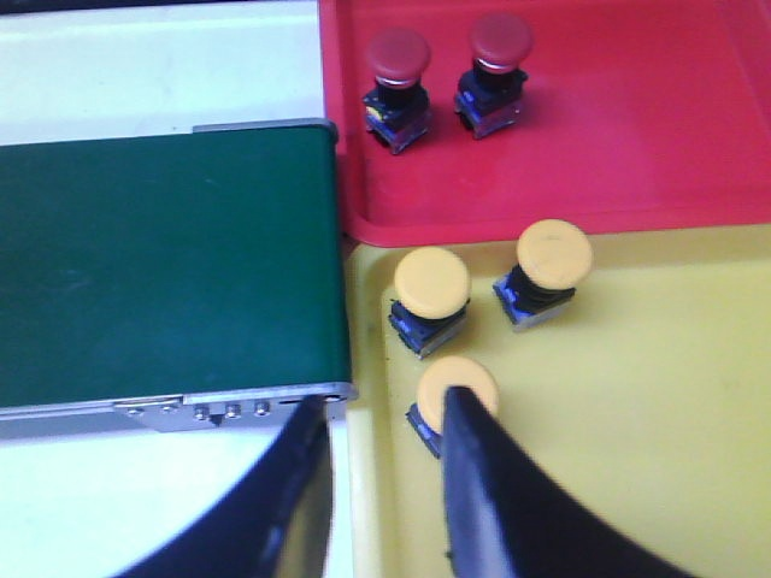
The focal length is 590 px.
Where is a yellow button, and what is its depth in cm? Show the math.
Pixel: (431, 279)
Opposite edges: (394, 282), (469, 282)
Span in pixels = 469 − 394 = 75 px
True span ≈ 3.7 cm
Depth = focal length × true span ÷ span in pixels = 590 × 3.7 ÷ 75 = 29.1 cm
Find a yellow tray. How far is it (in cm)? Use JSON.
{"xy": [635, 394], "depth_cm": 34.4}
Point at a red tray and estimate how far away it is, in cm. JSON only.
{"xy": [641, 133], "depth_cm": 41.9}
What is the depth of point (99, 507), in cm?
32.3
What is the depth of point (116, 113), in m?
0.43
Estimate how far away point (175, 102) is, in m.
0.43
